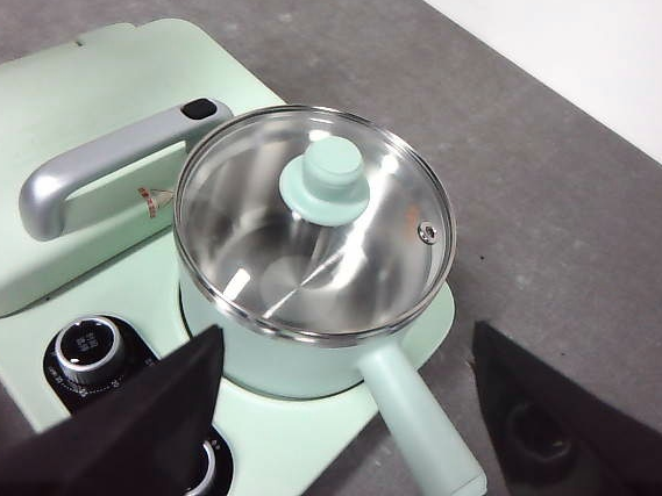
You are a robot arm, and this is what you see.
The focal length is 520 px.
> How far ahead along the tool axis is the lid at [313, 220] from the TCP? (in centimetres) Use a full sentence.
Measured along the approach axis, the fingertips are short of the lid at [313, 220] by 14.3 centimetres.
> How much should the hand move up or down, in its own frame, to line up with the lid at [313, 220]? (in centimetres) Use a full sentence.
The TCP, moving up or down in the tool frame to center on the lid at [313, 220], needs to go 2.6 centimetres down.
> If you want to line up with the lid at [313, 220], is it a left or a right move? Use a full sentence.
To center on the lid at [313, 220], the arm must translate left.
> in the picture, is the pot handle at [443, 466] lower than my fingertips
Yes.
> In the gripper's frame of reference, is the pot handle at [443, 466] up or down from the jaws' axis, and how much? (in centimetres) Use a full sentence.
The up/down offset of the pot handle at [443, 466] from the tool axis, in the end effector's frame, is 12.6 centimetres down.
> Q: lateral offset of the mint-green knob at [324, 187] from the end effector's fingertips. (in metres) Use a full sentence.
Compared with the fingertips, the mint-green knob at [324, 187] sits off to the side by 0.012 metres left.
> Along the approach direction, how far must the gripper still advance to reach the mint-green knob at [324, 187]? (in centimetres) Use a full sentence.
For the fingertips to be even with the mint-green knob at [324, 187], the arm must advance 14.2 centimetres.
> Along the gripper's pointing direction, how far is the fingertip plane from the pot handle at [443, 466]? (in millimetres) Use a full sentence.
The remaining forward travel before the fingers are even with the pot handle at [443, 466] is 82 millimetres.
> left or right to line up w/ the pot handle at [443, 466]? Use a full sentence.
With the gripper as reference, the pot handle at [443, 466] sits to the right.
